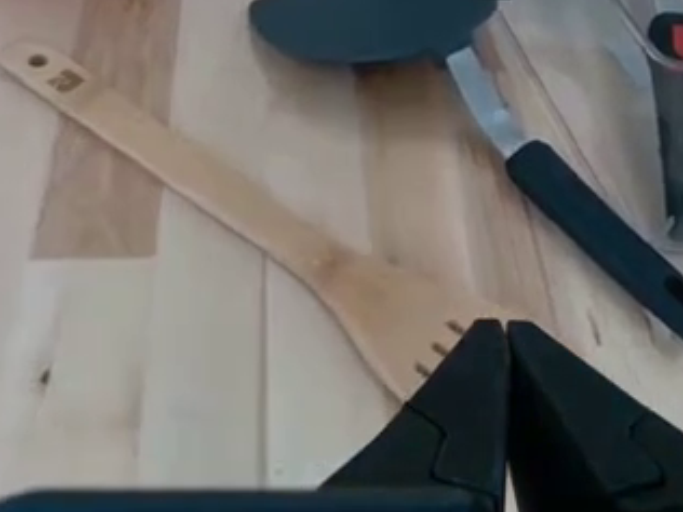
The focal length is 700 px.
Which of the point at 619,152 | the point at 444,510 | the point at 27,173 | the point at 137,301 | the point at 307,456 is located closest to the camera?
the point at 444,510

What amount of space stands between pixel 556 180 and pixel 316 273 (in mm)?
119

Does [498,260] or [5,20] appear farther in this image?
[5,20]

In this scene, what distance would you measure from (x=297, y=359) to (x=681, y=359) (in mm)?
164

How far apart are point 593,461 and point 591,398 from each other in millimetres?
13

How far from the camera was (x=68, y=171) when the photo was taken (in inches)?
12.46

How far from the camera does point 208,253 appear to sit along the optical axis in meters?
0.300

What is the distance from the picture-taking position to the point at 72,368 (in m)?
0.271

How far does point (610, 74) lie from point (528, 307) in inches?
6.52

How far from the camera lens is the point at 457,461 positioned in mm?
62

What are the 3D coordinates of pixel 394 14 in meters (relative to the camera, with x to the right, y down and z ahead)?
(0.028, -0.125, 0.358)

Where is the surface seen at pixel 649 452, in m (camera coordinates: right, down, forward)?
(0.028, 0.018, 0.061)

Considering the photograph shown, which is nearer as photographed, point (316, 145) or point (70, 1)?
point (316, 145)

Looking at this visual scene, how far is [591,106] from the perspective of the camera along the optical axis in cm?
36.3

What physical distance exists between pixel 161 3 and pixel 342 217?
0.161 metres

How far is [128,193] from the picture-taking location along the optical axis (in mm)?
313

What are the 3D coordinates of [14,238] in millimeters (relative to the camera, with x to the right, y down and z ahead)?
(-128, -7, 298)

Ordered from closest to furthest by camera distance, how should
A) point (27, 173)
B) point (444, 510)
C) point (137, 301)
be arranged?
1. point (444, 510)
2. point (137, 301)
3. point (27, 173)

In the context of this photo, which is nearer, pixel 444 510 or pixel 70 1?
pixel 444 510

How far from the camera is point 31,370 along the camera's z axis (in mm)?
270

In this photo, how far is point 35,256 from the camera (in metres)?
0.294

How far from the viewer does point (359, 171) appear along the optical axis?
12.92 inches

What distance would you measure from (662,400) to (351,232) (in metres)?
0.150
